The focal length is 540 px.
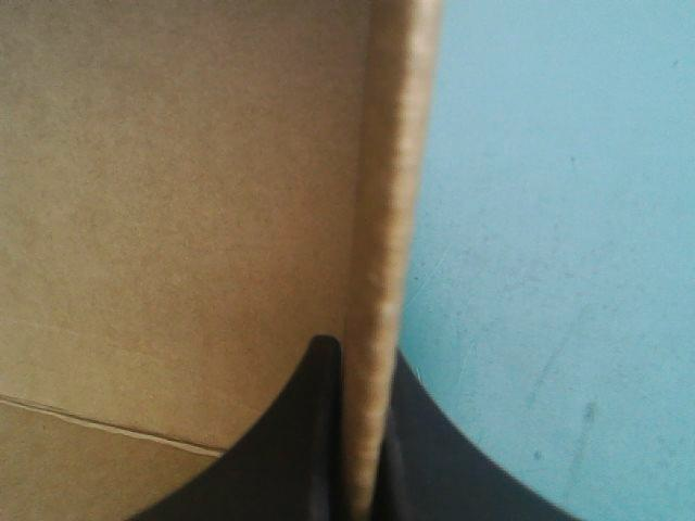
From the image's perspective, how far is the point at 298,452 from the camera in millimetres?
75

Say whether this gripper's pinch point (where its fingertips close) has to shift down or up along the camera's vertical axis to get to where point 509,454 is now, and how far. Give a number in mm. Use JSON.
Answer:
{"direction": "down", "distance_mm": 88}

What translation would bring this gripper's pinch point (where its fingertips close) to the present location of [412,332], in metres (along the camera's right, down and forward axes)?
(0.037, 0.025, 0.190)

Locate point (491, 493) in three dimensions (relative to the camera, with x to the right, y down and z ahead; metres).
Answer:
(0.018, 0.031, 0.065)

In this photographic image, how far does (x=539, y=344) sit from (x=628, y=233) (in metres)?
0.083

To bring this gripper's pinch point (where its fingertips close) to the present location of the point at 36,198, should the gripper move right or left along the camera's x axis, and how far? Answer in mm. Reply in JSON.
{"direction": "left", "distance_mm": 111}

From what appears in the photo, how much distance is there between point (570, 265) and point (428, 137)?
0.112 m

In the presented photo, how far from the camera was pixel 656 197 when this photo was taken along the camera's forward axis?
12.38 inches

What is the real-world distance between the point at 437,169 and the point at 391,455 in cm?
26.6

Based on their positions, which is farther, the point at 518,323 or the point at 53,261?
the point at 518,323

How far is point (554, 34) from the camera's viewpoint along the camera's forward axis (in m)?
0.337

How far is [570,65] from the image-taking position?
0.332 metres

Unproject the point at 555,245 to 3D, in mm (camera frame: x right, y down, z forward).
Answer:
(122, 6, 314)

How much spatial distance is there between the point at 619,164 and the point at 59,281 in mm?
298

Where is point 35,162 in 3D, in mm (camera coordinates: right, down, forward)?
(-108, -26, 189)

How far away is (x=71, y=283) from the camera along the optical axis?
19.7cm

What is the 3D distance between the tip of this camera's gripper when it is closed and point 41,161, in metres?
0.139

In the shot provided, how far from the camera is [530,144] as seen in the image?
325 mm

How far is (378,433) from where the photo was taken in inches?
3.24

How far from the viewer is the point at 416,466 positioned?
72mm

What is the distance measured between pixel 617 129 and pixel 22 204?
0.311 m

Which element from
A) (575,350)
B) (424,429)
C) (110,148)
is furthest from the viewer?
(575,350)

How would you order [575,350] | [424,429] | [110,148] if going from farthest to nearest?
1. [575,350]
2. [110,148]
3. [424,429]

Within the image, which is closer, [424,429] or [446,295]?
[424,429]

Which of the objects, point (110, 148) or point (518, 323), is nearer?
point (110, 148)

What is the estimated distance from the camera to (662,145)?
1.047 ft

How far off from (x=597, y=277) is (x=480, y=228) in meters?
0.071
